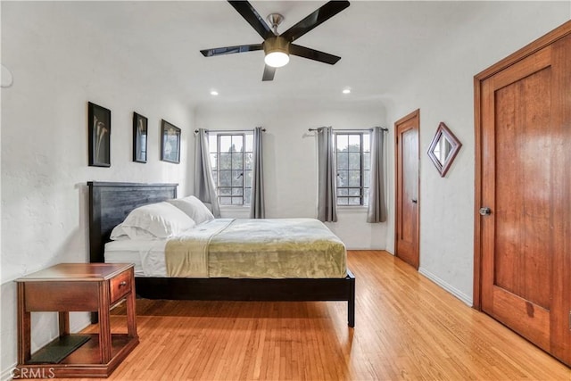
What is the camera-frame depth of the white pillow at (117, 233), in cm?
237.7
